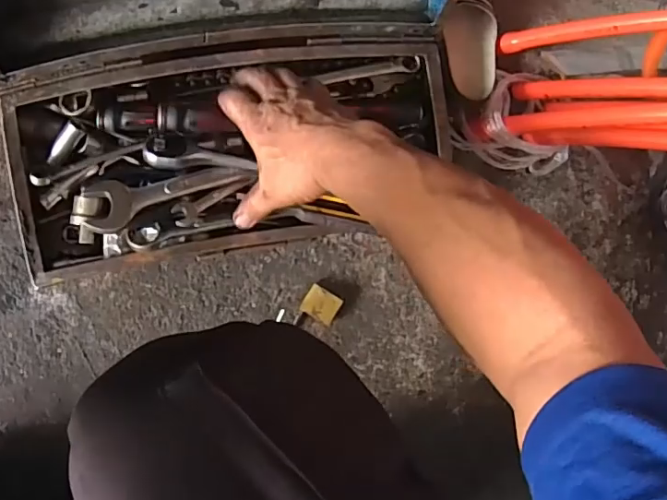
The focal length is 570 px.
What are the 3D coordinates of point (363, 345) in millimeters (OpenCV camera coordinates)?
(33, 103, 612)

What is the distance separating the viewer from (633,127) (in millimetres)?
472

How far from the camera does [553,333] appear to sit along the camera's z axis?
0.901ft

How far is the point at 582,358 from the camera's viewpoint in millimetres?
252

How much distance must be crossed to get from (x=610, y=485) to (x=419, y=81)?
463 millimetres

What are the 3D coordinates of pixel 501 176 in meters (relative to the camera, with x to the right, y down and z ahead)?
(0.194, -0.090, 0.637)

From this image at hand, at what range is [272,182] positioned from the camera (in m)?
0.45

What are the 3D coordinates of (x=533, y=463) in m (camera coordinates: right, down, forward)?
(0.098, 0.094, 0.244)

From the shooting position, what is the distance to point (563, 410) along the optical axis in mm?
240

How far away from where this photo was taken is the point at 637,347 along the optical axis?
0.26 m

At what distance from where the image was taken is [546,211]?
671 mm

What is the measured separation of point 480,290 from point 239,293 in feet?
1.03

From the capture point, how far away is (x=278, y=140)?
43.5 centimetres

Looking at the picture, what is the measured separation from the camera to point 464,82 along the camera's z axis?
58.2 centimetres

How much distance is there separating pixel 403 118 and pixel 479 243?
29.9 centimetres
